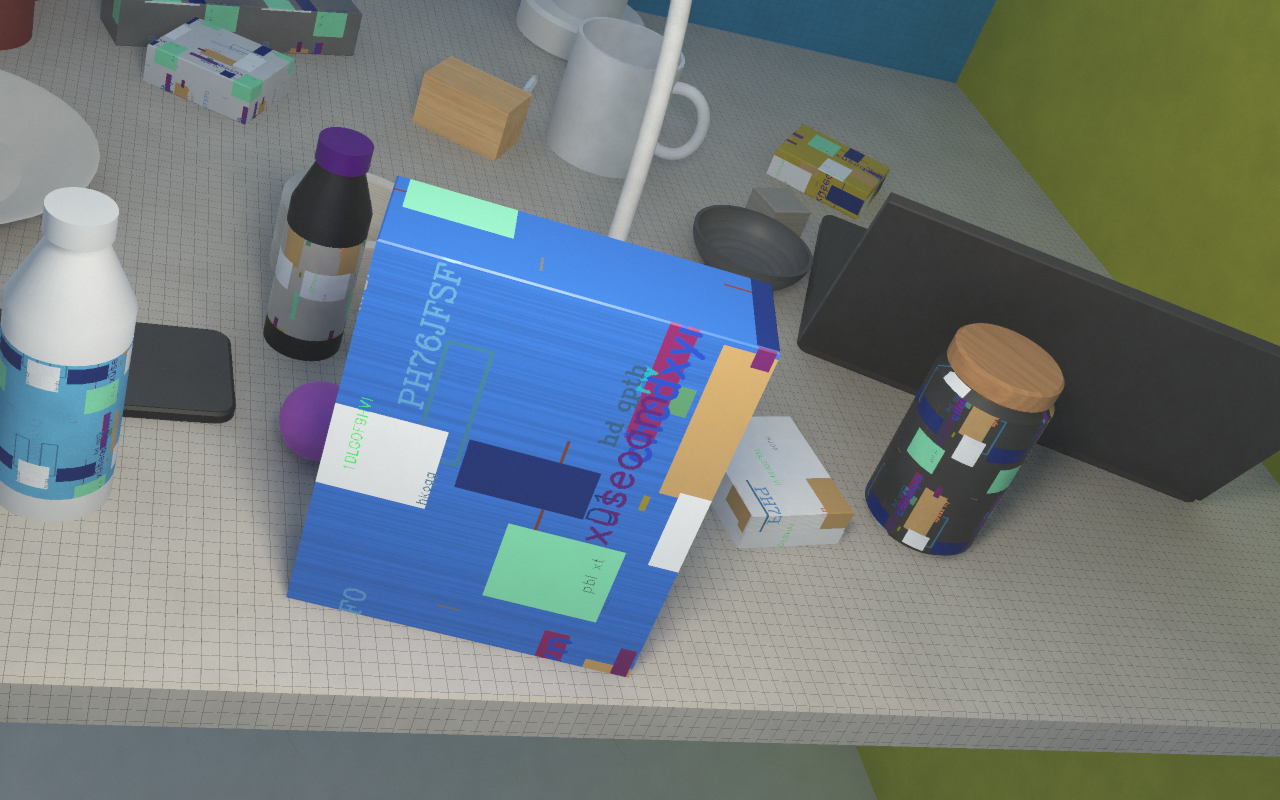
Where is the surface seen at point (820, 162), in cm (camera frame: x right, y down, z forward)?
(15.5, -20.4, 123.0)

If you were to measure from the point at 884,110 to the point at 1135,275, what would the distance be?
318mm

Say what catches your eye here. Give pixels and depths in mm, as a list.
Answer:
- box [779,490]: 840 mm
- block [471,108]: 1086 mm

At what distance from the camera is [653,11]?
145.1 cm

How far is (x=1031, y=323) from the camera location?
2.976 ft

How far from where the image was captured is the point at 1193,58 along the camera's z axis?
1.239m

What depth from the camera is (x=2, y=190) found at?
2.837 feet

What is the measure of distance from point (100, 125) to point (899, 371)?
57.2cm

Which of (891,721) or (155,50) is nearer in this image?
(891,721)

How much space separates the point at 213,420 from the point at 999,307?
0.481 m

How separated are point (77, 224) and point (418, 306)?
0.148 metres

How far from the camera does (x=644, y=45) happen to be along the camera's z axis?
116.0cm

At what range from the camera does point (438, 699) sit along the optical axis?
26.56 inches

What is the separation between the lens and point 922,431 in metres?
0.846

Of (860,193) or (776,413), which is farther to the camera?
(860,193)

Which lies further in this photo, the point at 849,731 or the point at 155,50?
the point at 155,50

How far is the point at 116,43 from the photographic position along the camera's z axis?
105.2cm

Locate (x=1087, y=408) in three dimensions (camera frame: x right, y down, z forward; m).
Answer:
(0.304, 0.006, 0.971)
